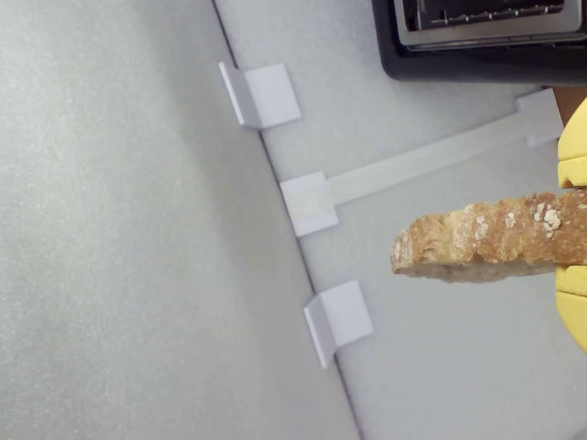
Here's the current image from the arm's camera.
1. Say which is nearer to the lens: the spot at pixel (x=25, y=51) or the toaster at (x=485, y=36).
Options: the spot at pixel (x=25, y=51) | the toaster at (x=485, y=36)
the spot at pixel (x=25, y=51)
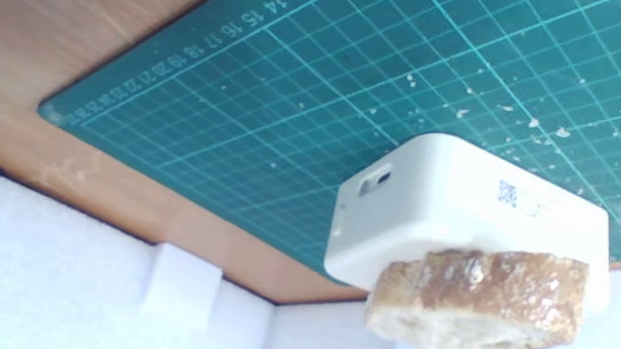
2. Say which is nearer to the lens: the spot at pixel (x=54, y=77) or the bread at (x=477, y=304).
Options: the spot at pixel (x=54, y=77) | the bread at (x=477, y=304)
the bread at (x=477, y=304)
